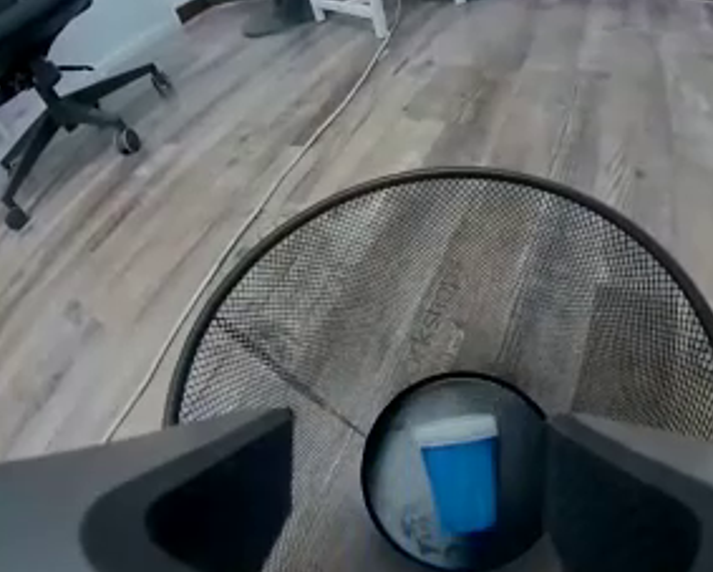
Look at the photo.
Input: what depth is the surface at (293, 69) at
Output: 94.6 cm.
Input: What's nearer the camera in this picture, the surface at (132, 31) or the surface at (79, 374)?
Output: The surface at (79, 374).
Input: Tell me if the surface at (409, 351) is farther away than the surface at (172, 39). Write 1 for yes and 0 for no.
Output: 0
Input: Looking at this photo, what's the depth of the trash bin at (364, 303)?
Output: 48.0 cm.
